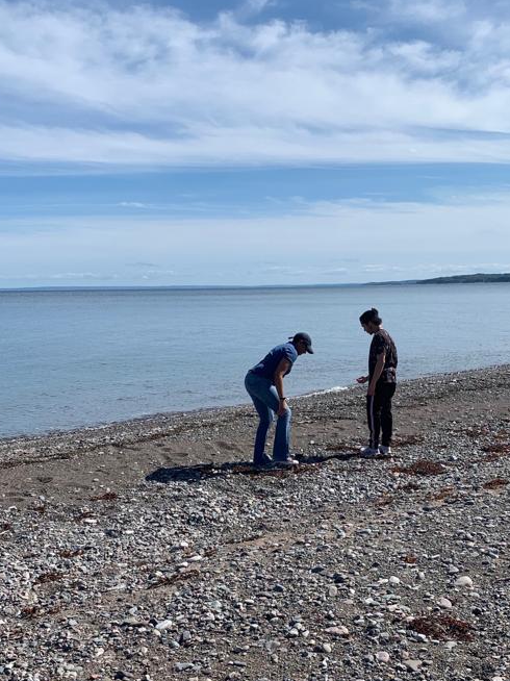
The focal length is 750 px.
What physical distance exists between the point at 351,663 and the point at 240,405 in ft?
73.7

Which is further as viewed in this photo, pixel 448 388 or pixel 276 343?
pixel 276 343

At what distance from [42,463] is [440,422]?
412 inches

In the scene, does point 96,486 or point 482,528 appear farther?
point 96,486

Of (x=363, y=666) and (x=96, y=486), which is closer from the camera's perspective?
(x=363, y=666)

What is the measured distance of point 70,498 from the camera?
14090 millimetres

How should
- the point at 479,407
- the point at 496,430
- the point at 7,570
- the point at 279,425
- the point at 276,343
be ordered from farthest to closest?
the point at 276,343, the point at 479,407, the point at 496,430, the point at 279,425, the point at 7,570

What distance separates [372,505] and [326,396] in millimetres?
15761

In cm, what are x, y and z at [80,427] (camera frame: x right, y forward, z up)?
(-601, 2594, -303)

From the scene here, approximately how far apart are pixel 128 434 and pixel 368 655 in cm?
1574

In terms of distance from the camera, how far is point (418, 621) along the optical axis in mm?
7484

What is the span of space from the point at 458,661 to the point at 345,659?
103 cm

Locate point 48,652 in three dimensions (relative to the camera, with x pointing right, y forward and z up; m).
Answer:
(-2.04, 7.33, -3.09)

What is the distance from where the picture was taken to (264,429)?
49.2ft

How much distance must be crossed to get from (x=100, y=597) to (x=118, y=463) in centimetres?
781

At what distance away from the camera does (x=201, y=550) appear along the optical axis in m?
10.5

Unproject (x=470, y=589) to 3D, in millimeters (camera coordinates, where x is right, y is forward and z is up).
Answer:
(2406, 8220, -2783)

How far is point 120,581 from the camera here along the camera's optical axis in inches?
369

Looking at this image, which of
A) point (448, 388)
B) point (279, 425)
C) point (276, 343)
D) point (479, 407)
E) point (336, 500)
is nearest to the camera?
point (336, 500)

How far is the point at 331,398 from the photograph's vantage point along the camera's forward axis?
87.1ft

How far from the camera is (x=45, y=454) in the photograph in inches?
748

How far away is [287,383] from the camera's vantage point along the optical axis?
3470 cm

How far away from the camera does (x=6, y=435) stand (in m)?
25.1
